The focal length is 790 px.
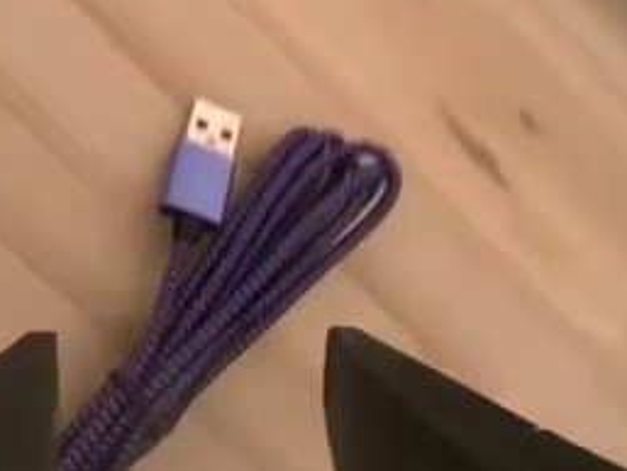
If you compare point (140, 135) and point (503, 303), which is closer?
point (140, 135)

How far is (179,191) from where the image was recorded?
0.172m

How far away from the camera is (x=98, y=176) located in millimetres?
169

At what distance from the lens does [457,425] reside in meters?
0.082

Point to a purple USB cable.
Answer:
(257, 259)

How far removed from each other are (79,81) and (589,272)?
0.145m

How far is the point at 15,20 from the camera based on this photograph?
0.538ft

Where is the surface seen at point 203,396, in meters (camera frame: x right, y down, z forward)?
(-0.024, 0.035, 0.173)

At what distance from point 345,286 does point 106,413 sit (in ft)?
0.217

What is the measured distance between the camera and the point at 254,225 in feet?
0.585

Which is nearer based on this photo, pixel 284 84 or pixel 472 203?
pixel 284 84

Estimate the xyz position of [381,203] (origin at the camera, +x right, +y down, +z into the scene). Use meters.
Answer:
(0.015, -0.008, 0.198)

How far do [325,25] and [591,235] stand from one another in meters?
0.093

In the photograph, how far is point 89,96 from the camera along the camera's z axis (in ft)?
0.558

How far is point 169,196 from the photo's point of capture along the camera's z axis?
0.171 metres

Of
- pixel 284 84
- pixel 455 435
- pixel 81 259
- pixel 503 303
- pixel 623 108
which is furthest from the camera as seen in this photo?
pixel 623 108

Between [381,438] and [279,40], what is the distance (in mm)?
127

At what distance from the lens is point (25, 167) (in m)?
0.161
